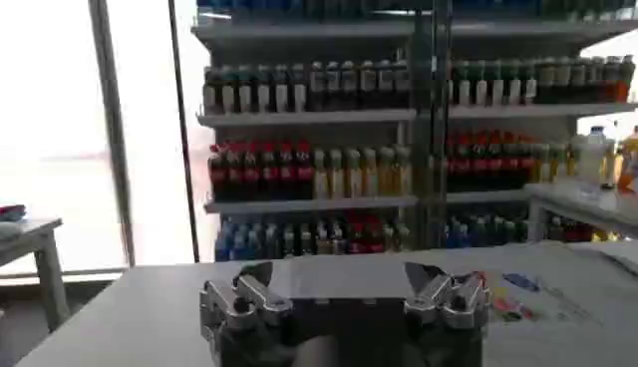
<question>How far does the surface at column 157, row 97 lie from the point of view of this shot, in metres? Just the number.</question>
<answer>1.870</answer>
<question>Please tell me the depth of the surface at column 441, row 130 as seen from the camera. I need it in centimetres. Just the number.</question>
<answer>122.2</answer>
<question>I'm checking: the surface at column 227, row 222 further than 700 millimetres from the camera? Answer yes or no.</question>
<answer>yes</answer>
